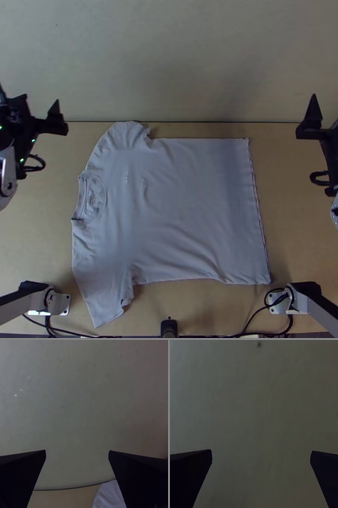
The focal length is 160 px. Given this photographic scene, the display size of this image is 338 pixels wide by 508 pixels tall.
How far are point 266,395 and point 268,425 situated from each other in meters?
0.085

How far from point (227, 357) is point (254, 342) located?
0.308 ft

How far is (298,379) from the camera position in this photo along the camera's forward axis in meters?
0.428

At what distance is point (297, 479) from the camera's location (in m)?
0.439

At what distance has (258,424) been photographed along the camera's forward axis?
0.435m

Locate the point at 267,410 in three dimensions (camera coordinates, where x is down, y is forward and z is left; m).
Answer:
(-0.038, 0.433, -0.038)

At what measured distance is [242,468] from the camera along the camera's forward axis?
17.30 inches

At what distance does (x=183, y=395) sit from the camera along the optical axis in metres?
0.433

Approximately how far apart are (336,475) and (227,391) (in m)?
0.397

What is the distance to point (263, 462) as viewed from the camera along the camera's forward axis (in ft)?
1.437

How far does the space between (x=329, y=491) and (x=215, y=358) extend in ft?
1.478

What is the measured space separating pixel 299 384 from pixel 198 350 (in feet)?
1.061

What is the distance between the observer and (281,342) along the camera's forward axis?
42.4cm

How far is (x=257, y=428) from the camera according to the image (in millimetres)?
435

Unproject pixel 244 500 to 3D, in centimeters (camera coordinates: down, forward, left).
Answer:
(23.5, 44.2, 3.1)

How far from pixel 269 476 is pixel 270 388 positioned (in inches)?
9.98

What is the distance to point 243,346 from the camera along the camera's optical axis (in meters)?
0.426

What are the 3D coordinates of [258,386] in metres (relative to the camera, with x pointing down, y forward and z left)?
(-0.105, 0.431, -0.014)
